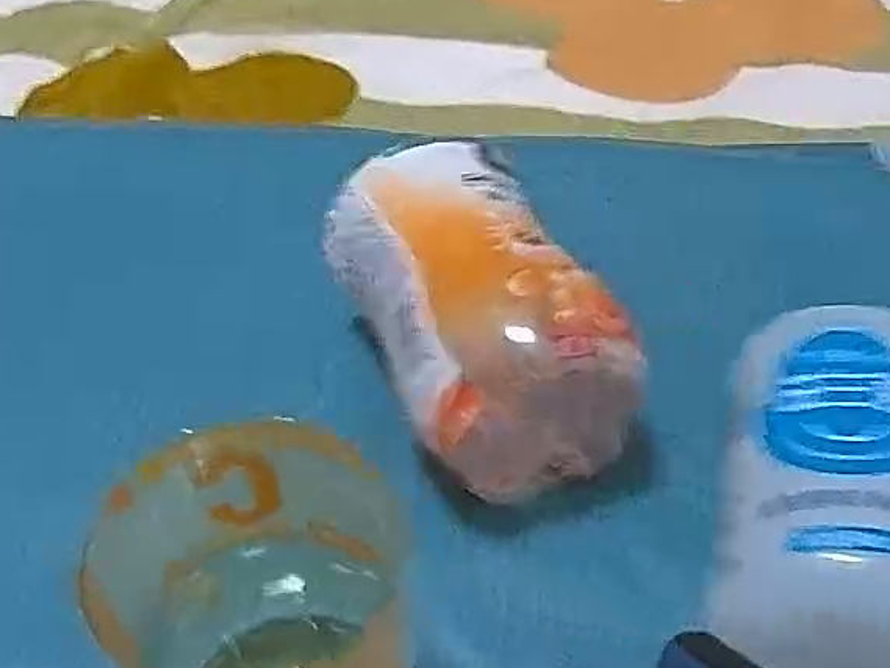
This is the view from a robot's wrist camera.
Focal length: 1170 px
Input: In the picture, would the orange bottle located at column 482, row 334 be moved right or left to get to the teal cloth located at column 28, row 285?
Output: Left.
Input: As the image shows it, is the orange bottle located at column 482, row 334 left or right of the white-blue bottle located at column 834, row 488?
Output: Left.
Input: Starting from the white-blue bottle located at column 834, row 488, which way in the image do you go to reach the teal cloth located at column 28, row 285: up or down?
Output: Up.
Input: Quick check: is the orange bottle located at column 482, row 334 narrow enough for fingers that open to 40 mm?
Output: No.
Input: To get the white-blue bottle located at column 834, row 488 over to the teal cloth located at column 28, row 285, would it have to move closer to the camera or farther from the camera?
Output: Farther.
